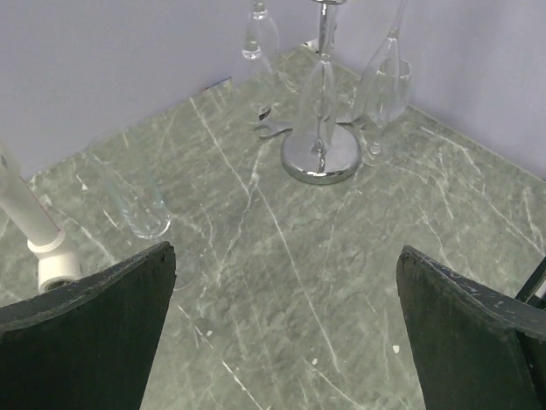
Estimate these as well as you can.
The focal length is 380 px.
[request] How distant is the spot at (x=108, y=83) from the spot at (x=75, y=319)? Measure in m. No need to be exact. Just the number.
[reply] 0.71
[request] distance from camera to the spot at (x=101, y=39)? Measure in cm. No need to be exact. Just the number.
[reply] 65
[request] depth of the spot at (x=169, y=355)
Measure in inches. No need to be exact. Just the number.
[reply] 19
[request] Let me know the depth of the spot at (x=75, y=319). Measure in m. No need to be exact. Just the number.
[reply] 0.09
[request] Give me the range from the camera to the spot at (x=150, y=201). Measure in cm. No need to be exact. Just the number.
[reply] 64
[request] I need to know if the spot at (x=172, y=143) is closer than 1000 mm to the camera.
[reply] Yes.
